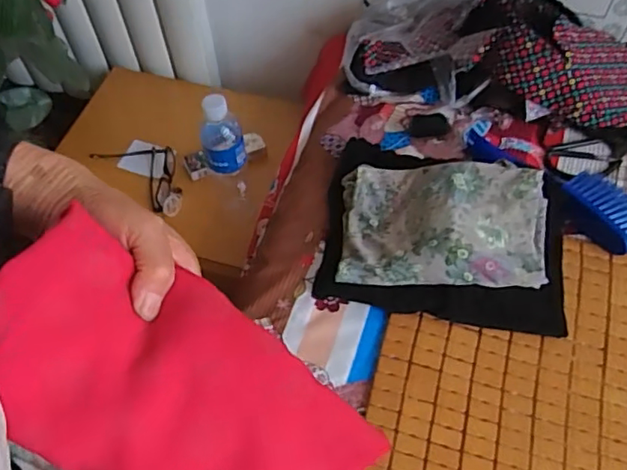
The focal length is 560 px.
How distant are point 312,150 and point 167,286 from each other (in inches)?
21.97

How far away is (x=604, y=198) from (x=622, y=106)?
0.553 ft

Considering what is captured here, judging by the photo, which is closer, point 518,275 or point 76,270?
point 76,270

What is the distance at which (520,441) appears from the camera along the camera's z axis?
0.592 metres

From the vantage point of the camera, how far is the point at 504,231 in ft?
2.197

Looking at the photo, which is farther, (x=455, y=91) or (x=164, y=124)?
(x=164, y=124)

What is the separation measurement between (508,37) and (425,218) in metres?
0.291

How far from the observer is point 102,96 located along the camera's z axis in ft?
3.691

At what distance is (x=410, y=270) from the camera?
2.104 ft

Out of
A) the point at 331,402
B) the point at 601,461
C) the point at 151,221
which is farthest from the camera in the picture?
the point at 601,461

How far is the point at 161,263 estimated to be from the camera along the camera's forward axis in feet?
1.040

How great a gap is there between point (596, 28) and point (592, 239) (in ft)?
1.116

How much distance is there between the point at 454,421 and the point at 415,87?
0.507m

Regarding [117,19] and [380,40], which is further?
[117,19]

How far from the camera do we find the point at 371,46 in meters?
0.884

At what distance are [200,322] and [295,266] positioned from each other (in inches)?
15.57

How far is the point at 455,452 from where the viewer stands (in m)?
0.578

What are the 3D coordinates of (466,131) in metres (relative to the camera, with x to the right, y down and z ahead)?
(0.217, -0.146, 0.825)

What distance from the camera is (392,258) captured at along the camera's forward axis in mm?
655

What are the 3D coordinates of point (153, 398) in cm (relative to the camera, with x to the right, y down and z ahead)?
(-8.5, 8.7, 29.1)

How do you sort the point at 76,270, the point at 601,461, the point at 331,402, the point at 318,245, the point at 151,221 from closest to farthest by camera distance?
the point at 76,270 → the point at 151,221 → the point at 331,402 → the point at 601,461 → the point at 318,245

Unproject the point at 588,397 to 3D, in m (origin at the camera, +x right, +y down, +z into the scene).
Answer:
(0.303, 0.180, 0.624)

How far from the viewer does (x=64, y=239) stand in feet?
0.934
